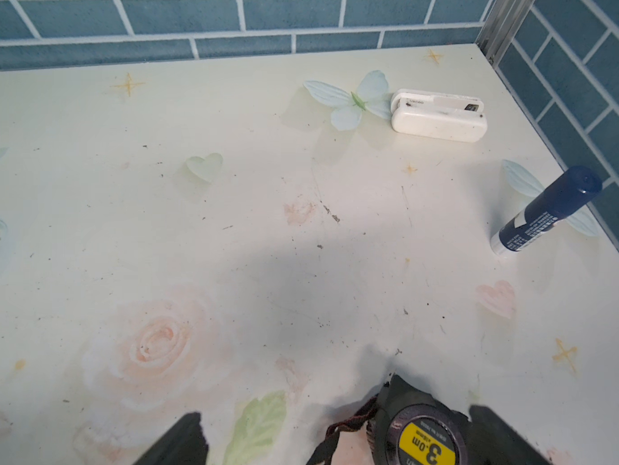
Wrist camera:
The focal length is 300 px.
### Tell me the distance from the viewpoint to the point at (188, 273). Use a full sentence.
Looking through the camera, the point at (188, 273) is about 25.6 cm away.

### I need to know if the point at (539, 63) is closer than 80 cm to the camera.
Yep.

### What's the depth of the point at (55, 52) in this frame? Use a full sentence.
The z-distance from the camera to the point at (55, 52) is 37.4 cm.

